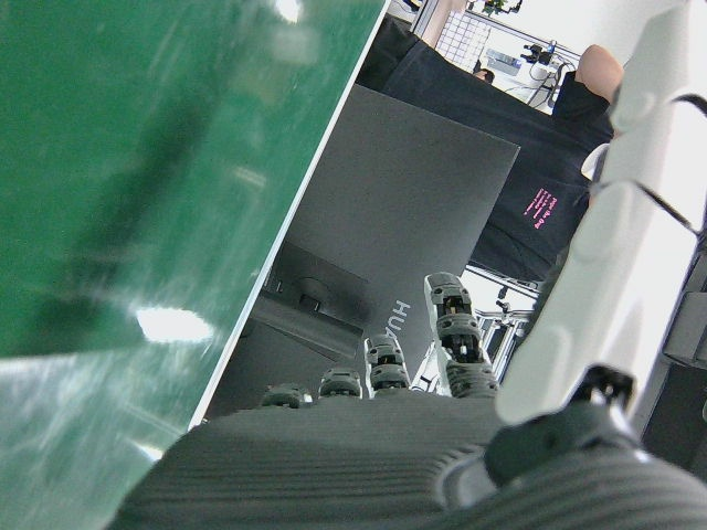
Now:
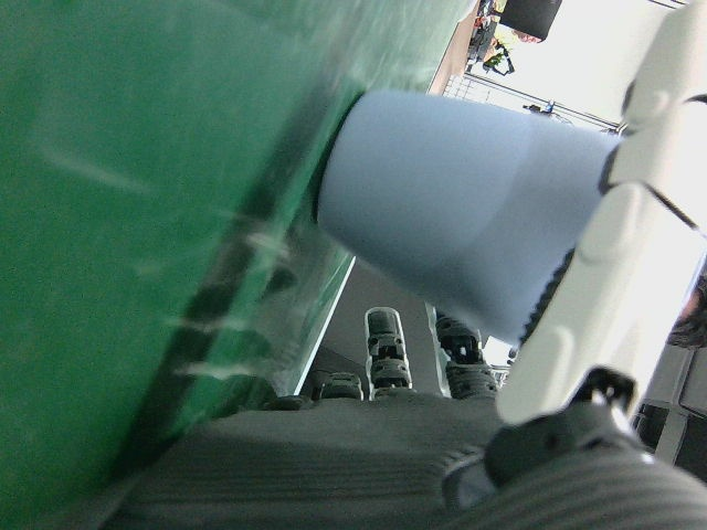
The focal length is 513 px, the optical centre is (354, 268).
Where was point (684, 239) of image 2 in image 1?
moved
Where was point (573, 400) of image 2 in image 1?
on the gripper
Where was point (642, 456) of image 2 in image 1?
on the gripper
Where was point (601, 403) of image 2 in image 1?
on the gripper
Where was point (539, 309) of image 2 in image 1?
on the gripper
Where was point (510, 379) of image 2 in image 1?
on the gripper
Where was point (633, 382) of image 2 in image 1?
on the gripper
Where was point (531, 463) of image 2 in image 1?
on the gripper
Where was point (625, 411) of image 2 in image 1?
on the gripper
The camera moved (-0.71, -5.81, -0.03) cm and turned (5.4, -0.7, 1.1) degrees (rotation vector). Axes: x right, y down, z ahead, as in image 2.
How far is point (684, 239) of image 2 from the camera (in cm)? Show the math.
Match in image 1: it moved, so can't triangulate
Estimated depth ≈ 7.2 cm
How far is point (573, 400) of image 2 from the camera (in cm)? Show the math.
Match in image 1: it moves with the camera, so can't triangulate
Estimated depth ≈ 6.8 cm
